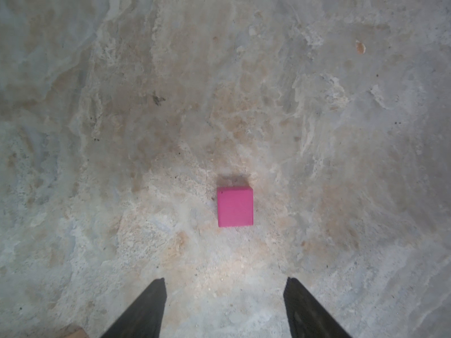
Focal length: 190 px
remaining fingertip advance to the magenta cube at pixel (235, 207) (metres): 0.068
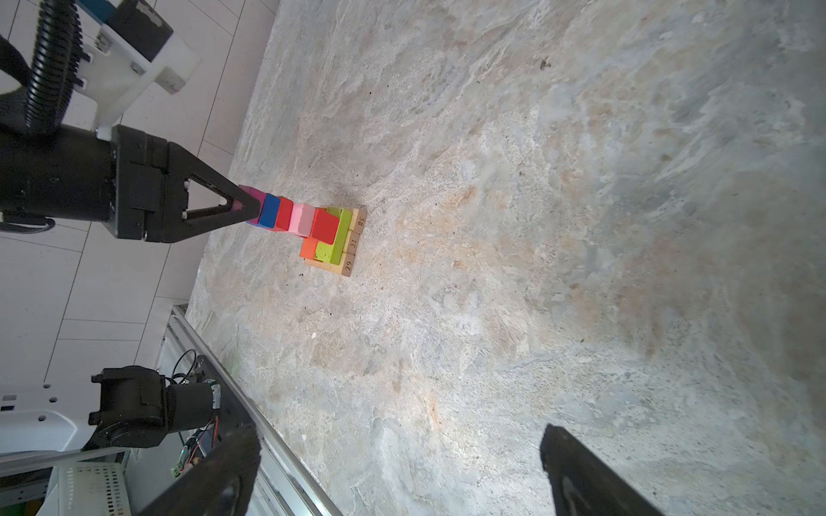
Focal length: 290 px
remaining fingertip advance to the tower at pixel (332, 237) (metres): 0.246
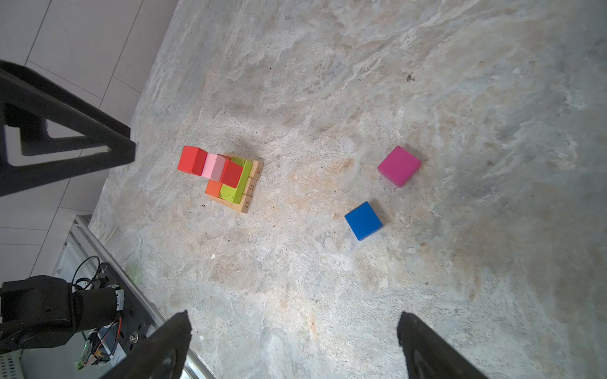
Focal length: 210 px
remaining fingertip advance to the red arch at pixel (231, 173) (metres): 0.209
